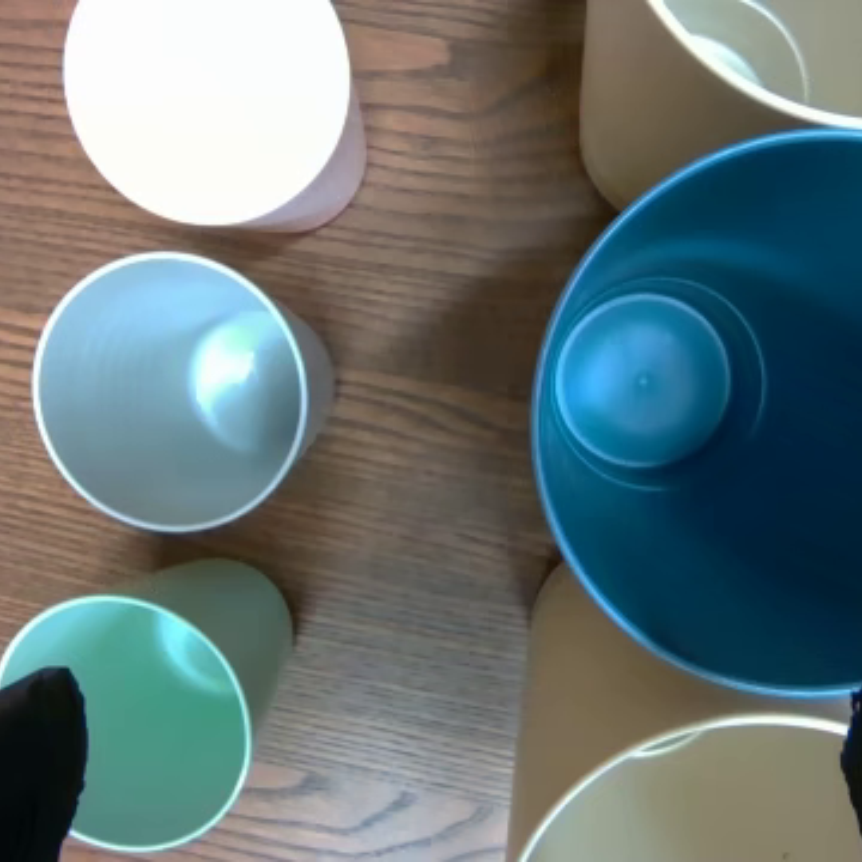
To get the big blue cup at (822, 391) over to the mint cup at (173, 647), would it have to go right or left in the image?
A: left B: right
Answer: A
Taking the big blue cup at (822, 391) as the starting point, is the mint cup at (173, 647) up or down in the frame?
A: up B: down
Answer: B
